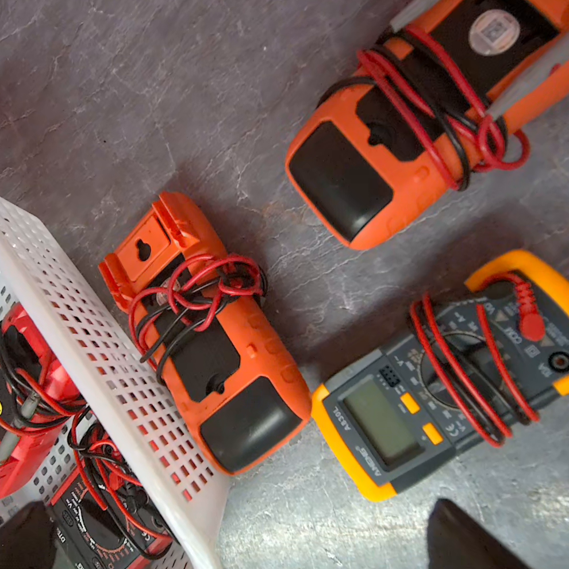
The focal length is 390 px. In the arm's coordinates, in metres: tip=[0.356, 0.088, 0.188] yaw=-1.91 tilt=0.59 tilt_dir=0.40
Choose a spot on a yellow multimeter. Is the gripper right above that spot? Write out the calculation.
Yellow multimeter: pixel (469, 368)
Where the gripper would land: (338, 388)
Offset right in the image ≈ 0.065 m
Offset up in the image ≈ 0.019 m
Image right, in the arm's axes = (cos(yaw), sin(yaw)) = (cos(-1.91), sin(-1.91)) = (-0.333, -0.943)
Image up, in the arm's axes = (-sin(yaw), cos(yaw)) = (0.943, -0.333)
Move = offset right × image right + offset up × image up = 0.065 × (-0.333, -0.943) + 0.019 × (0.943, -0.333) = (-0.004, -0.068) m
New position = tip + move = (0.356, 0.088) + (-0.004, -0.068) = (0.352, 0.020) m
Length of the move = √((-0.004)² + (-0.068)²) = 0.068 m
Lined up (within 0.02 m)? 0.068 ≥ 0.02, so no
